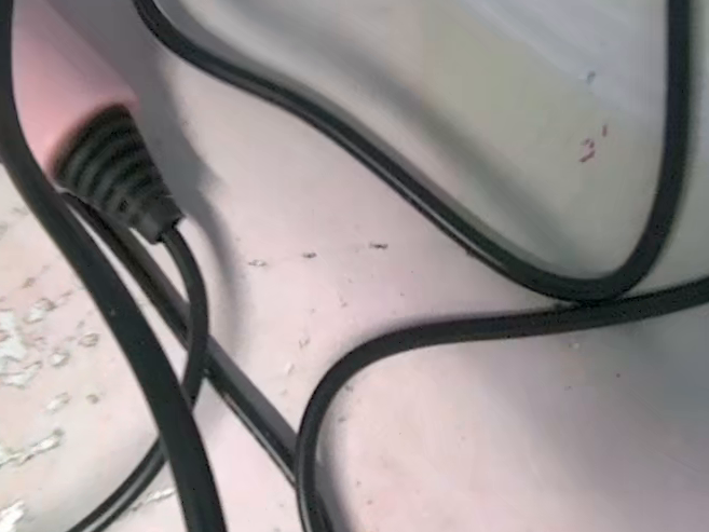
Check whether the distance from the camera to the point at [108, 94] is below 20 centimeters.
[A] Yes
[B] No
[A]

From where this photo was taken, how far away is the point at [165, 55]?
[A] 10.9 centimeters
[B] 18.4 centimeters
[B]

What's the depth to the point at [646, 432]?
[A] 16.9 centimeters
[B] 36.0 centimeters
[A]

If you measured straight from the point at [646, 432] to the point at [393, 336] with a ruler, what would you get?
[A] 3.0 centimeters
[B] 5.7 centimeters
[B]

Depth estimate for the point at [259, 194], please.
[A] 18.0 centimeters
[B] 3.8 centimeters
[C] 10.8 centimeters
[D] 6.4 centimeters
[A]

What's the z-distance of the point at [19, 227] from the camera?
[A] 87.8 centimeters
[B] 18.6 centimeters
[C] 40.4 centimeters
[B]

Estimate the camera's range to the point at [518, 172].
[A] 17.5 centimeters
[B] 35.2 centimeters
[A]

